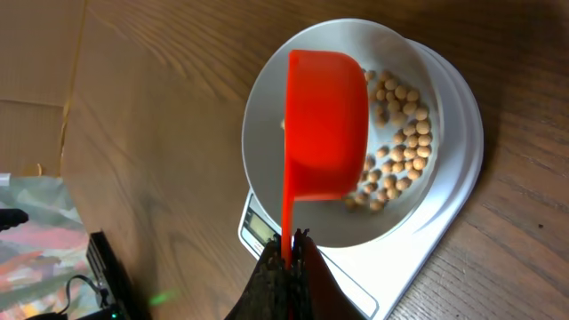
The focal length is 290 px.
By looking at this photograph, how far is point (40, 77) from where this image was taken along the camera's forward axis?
2.293ft

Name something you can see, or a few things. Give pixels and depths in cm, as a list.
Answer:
- bowl (266, 124): 19.5 cm

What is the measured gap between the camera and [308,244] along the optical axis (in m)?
0.086

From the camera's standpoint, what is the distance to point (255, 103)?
0.187m

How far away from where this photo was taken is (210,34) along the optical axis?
0.355 m

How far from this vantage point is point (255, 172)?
7.42 inches

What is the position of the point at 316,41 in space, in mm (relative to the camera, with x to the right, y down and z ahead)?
(19, -65, 160)

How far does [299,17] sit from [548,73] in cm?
19.0

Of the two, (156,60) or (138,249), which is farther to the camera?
(138,249)

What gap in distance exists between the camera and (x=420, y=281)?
0.648 feet

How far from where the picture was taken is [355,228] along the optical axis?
160 millimetres

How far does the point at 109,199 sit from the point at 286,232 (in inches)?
23.33

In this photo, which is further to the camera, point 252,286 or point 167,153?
point 167,153

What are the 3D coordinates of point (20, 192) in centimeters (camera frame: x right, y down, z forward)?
(-72.4, 9.4, 79.3)

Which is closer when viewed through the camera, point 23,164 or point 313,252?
point 313,252

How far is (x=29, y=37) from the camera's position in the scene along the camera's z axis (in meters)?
0.651

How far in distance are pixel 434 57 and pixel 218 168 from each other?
9.94 inches

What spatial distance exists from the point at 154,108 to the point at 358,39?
382 millimetres
